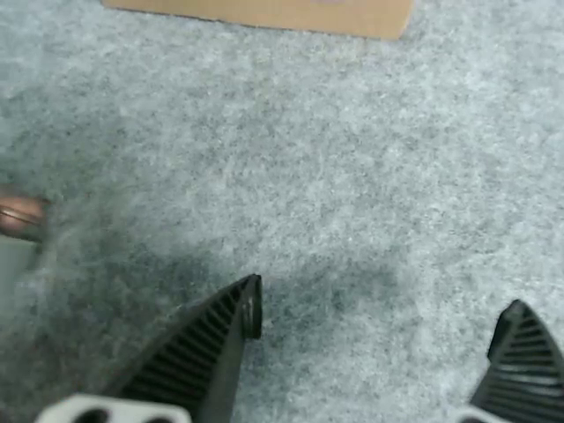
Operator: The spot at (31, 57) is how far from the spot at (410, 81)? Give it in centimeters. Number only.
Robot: 17.3
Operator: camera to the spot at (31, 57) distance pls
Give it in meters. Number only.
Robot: 0.181
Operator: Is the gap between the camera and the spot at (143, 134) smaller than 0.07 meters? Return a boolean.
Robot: false
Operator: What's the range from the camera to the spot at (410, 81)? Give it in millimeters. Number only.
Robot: 182
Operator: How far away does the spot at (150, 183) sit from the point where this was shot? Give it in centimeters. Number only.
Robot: 16.3
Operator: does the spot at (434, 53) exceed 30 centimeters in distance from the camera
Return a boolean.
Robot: false
